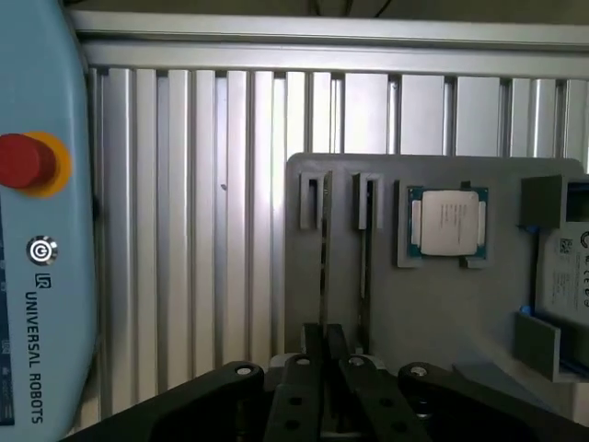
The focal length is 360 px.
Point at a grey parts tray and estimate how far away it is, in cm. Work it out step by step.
Location: (443, 312)
Edge pixels: (286, 261), (533, 266)
Span in pixels = √((533 - 286)² + (266 - 261)²) = 247 px
Physical span ≈ 17.2 cm
Distance = focal length × physical span / span in pixels = 360 × 17.2 / 247 = 25.1 cm
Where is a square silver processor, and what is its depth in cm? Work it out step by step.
Location: (446, 216)
Edge pixels: (411, 222), (484, 222)
Span in pixels = 484 - 411 = 73 px
Physical span ≈ 4.9 cm
Distance = focal length × physical span / span in pixels = 360 × 4.9 / 73 = 24.2 cm
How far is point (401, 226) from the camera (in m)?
0.236
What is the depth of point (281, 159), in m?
0.251
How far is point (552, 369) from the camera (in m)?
0.217
